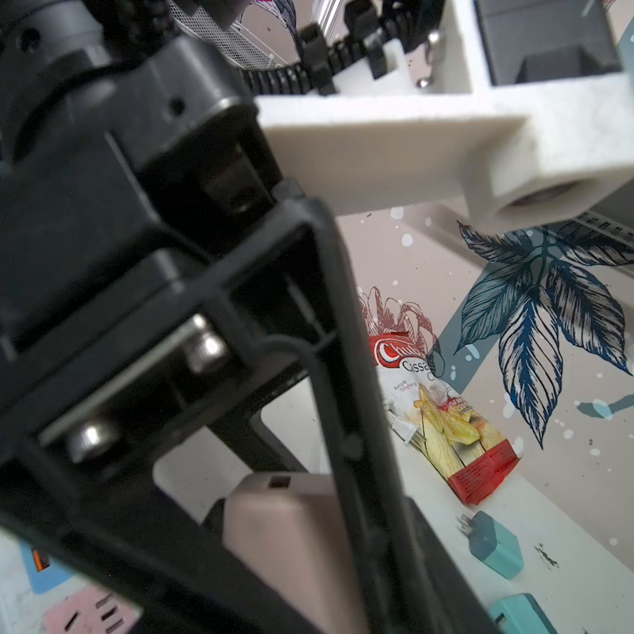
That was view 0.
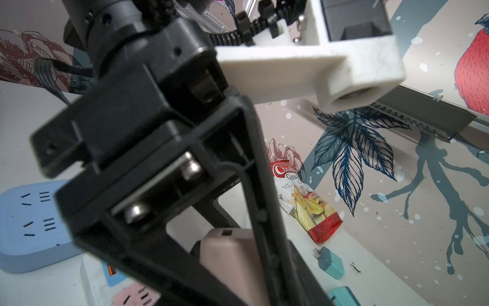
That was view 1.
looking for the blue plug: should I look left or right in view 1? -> Right.
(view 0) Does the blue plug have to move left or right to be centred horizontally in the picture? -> Left.
